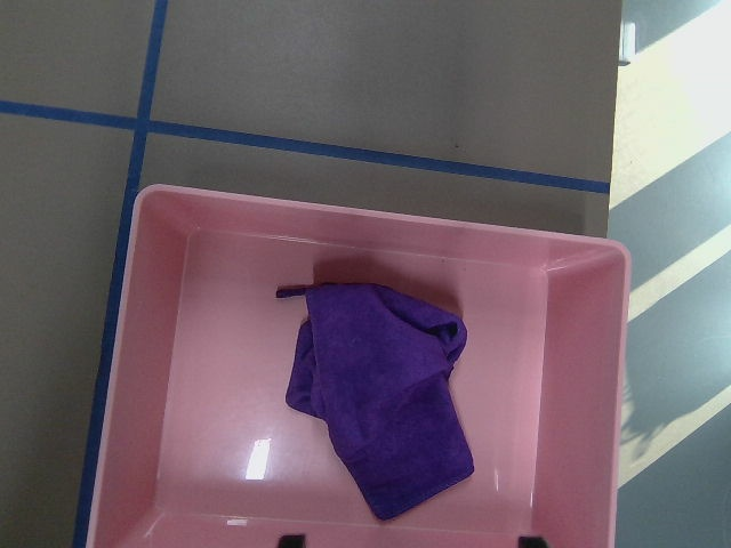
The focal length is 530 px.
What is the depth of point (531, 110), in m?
0.464
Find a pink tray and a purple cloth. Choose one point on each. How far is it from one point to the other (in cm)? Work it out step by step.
Pink tray: at (173, 344), depth ≈ 41.3 cm
Purple cloth: at (383, 412), depth ≈ 38.1 cm
Gap in the image plane ≈ 16.9 cm
Depth gap = 41.3 - 38.1 = 3.2 cm
Distance = sqrt(gap in the image plane^2 + depth gap^2) = sqrt(16.9^2 + 3.2^2) = 17.2 cm
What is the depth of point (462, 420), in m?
0.434
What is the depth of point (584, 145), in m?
0.467
